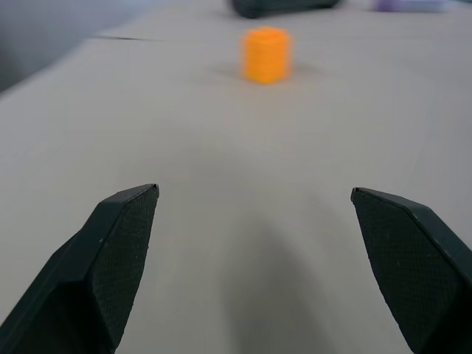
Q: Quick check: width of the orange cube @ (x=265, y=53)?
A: Just about 0.045 metres.
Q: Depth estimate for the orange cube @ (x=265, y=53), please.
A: 0.262 metres.
